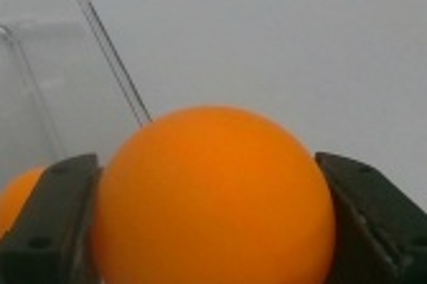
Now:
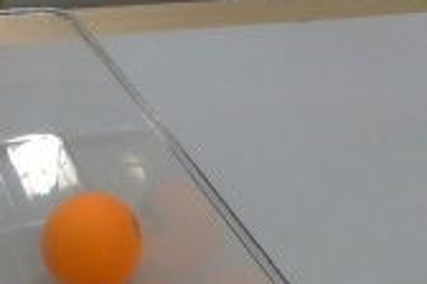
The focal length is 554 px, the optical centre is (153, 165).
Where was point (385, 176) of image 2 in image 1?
[378, 96]
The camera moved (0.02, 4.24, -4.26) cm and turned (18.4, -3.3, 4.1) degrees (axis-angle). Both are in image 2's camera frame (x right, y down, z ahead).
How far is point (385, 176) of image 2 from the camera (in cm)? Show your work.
Same point in image 1: (378, 96)
Lens distortion: small
With the camera's turn undone = (378, 96) rotated by (-18.4, 3.3, -4.1) degrees = (419, 258)
Shift in y = 258 − 176 = 82 px
Pixels from centre = 258 − 165 = 93 px
Depth = (focal length × move down − pixels from centre × move ahead) ÷ shift = (554 × 4.24 − 93 × (-4.26)) ÷ 82 = (2348.96 − (-396.18)) ÷ 82 = 2745.14 ÷ 82 = 33.5 cm
